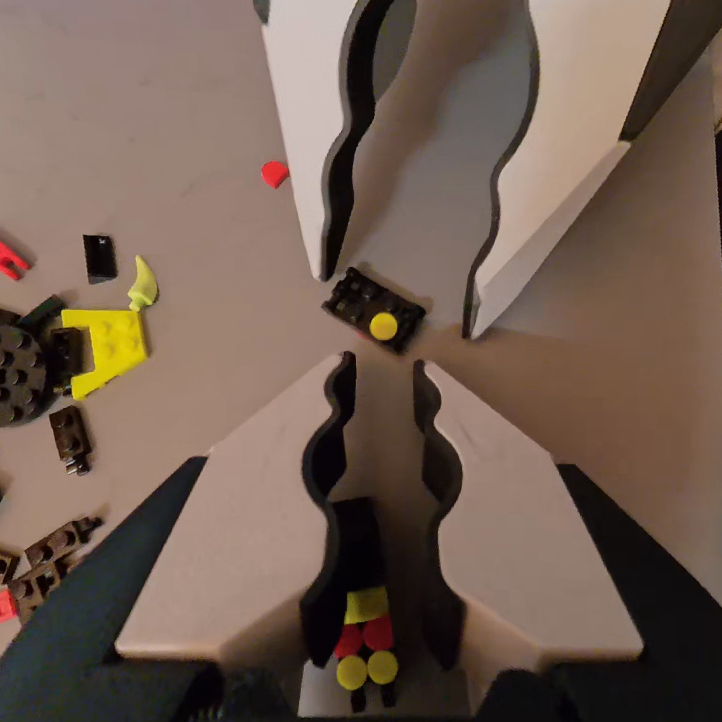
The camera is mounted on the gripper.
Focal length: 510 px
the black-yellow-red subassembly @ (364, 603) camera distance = 12.9 cm
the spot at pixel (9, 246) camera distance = 19.0 cm
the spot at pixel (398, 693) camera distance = 13.0 cm
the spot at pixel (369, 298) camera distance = 16.3 cm
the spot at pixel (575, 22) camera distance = 9.8 cm
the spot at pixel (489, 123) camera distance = 18.5 cm
